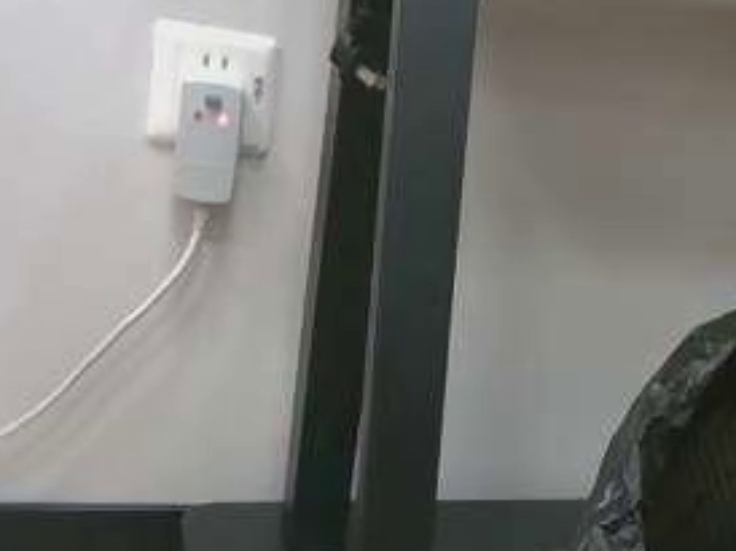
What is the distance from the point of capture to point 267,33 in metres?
0.802

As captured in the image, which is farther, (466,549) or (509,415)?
(509,415)

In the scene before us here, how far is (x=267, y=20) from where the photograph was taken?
80.0 centimetres

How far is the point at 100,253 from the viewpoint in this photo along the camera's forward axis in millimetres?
822

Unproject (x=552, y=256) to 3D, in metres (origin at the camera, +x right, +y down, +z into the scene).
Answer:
(0.156, -0.016, 0.881)

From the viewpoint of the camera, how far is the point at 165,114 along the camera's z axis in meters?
0.798

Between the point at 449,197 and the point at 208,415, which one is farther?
the point at 208,415

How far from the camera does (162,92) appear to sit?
0.794m

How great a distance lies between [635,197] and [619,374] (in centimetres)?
16.0

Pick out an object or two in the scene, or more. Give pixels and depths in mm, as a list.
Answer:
- wall outlet (218, 49): 792 mm

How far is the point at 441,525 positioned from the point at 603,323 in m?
0.227

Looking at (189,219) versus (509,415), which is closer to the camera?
(189,219)

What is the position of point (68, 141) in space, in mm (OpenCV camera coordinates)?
(-207, -94, 799)

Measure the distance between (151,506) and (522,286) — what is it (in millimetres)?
349

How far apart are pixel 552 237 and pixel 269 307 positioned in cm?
23.7

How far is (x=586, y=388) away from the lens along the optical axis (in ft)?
3.010

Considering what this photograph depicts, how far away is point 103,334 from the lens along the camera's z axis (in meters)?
0.838

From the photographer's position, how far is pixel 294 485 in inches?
29.30
